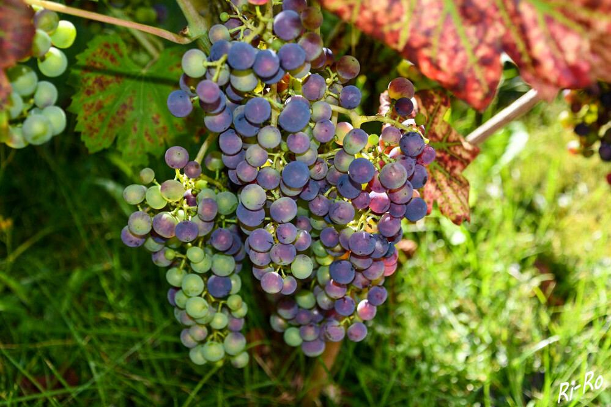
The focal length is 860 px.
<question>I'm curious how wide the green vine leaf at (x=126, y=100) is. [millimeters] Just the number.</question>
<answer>80</answer>
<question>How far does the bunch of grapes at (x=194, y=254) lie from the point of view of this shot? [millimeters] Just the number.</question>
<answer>449</answer>
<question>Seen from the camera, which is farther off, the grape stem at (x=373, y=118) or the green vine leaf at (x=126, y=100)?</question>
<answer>green vine leaf</answer>
